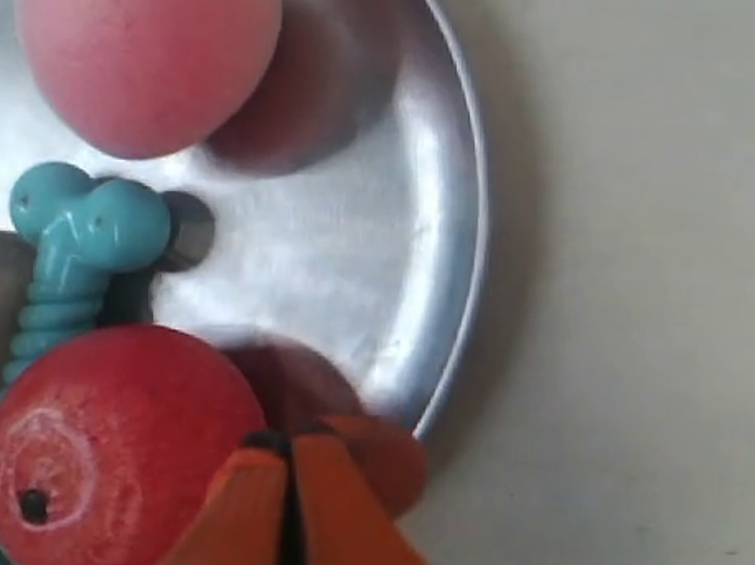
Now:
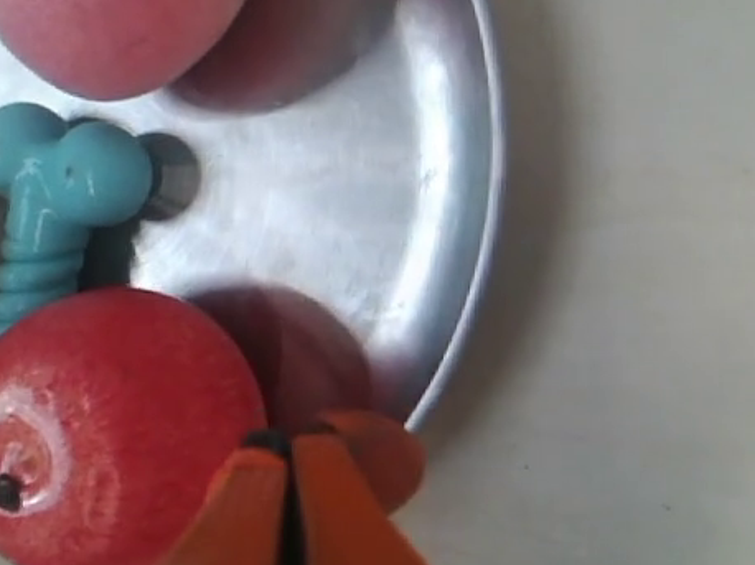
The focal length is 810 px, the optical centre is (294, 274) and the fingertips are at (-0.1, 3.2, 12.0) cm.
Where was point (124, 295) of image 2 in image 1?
[145, 330]
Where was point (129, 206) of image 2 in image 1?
[149, 254]
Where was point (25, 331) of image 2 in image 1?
[55, 358]
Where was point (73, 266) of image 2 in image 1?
[92, 308]
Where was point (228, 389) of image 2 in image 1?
[240, 416]
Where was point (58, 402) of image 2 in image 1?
[88, 420]
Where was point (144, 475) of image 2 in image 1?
[165, 488]
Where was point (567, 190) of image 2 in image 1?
[545, 243]
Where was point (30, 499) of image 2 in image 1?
[56, 512]
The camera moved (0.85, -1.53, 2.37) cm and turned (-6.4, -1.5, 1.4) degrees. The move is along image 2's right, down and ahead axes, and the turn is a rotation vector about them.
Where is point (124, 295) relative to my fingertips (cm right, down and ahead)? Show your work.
Match in image 1: (145, 330)
Lens distortion: small
Corrected for the turn = (145, 330) rotated by (6.4, 1.5, -1.4) degrees = (167, 243)
Disparity in y = 243 - 295 = -52 px
Pixels from centre = 243 - 274 = -31 px
Depth = (focal length · move down - pixels from centre · move ahead) / disparity = (810 · (-1.53) - (-31) · 2.37) / (-52) = (-1239.3 - (-73.47)) / (-52) = -1165.83 / (-52) = 22.4 cm
Right of the camera = (x - centre x) · depth / focal length = (124 - 294) · 22.4 / 810 = -4.7 cm
Down from the camera = (y - centre y) · depth / focal length = (295 - 274) · 22.4 / 810 = 0.6 cm
Offset = (right, down, depth) - fingertips = (-4.7, 0.6, 22.4) - (-0.1, 3.2, 12.0) = (-4.6, -2.6, 10.4) cm
Between the fingers? no
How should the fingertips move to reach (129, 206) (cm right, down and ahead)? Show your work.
Match in image 1: (149, 254)
Lens distortion: small
Corrected for the turn = (149, 254) rotated by (6.4, 1.5, -1.4) degrees = (168, 166)
Disparity in y = 166 - 206 = -40 px
Pixels from centre = 166 - 274 = -108 px
Depth = (focal length · move down - pixels from centre · move ahead) / disparity = (810 · (-1.53) - (-108) · 2.37) / (-40) = (-1239.3 - (-255.96)) / (-40) = -983.34 / (-40) = 24.6 cm
Right of the camera = (x - centre x) · depth / focal length = (129 - 294) · 24.6 / 810 = -5.0 cm
Down from the camera = (y - centre y) · depth / focal length = (206 - 274) · 24.6 / 810 = -2.1 cm
Offset = (right, down, depth) - fingertips = (-5.0, -2.1, 24.6) - (-0.1, 3.2, 12.0) = (-4.9, -5.3, 12.6) cm
Between the fingers? no
